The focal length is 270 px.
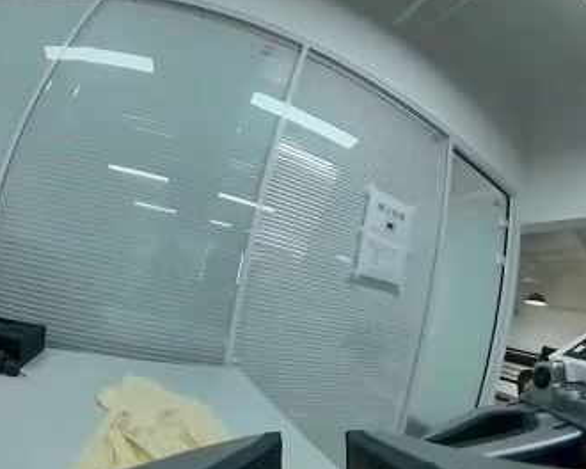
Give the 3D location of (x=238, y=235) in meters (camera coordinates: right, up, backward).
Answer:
(-0.223, 0.000, -1.116)

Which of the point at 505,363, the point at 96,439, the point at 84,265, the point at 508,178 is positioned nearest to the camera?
the point at 96,439

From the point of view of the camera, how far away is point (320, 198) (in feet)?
4.199

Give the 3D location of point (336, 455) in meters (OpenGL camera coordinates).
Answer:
(0.225, -1.155, -1.089)

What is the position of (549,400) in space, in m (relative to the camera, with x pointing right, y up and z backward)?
(0.187, -0.107, -0.119)

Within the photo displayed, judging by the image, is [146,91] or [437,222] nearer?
[146,91]

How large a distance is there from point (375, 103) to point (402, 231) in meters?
0.756

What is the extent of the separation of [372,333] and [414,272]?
442 mm

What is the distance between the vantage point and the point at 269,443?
0.077 m

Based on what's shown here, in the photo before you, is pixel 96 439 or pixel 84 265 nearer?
pixel 96 439

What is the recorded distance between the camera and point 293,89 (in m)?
1.311

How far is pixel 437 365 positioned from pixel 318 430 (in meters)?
0.935

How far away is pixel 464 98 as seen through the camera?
187.9cm

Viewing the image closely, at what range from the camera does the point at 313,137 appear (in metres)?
1.318

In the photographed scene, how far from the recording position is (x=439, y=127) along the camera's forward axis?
166.0 cm

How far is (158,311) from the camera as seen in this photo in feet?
3.132

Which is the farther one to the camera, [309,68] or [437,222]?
[437,222]

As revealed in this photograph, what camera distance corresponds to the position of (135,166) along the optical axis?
101.5 cm

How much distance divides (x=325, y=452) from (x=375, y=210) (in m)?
1.306

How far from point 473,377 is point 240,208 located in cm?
207.2

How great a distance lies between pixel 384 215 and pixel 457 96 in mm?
1319

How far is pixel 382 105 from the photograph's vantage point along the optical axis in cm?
153.2

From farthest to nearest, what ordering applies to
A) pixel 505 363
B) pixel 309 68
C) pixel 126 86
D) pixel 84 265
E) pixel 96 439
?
pixel 505 363 → pixel 309 68 → pixel 126 86 → pixel 84 265 → pixel 96 439
